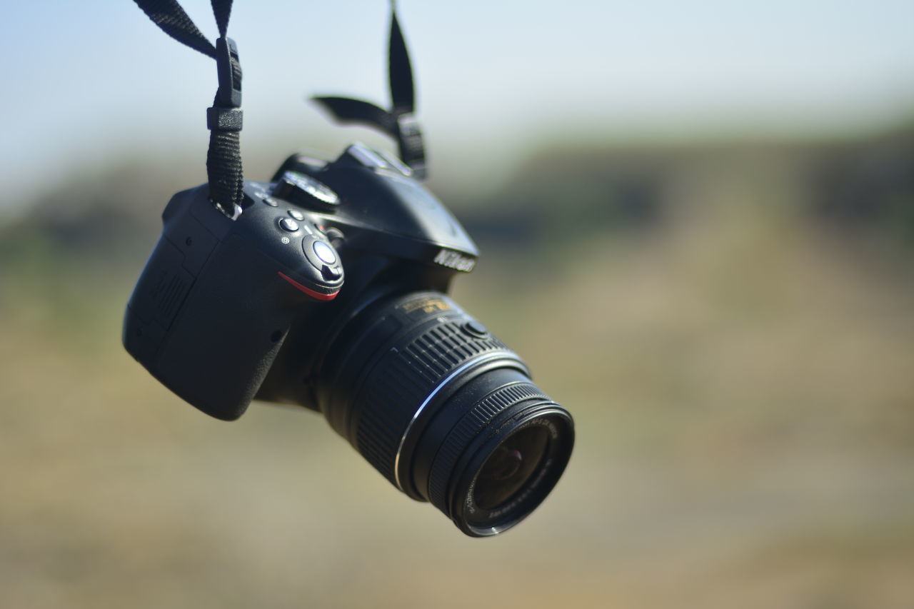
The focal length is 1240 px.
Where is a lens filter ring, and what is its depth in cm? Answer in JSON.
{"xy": [502, 460], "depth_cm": 47.2}
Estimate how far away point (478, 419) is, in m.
0.446
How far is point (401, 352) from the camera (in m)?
0.466
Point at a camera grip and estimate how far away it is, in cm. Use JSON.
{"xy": [209, 316], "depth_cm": 43.2}
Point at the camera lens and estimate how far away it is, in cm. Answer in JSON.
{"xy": [446, 410], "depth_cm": 45.3}
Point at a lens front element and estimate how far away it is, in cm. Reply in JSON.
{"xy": [510, 466], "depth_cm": 47.6}
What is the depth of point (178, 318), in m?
0.437
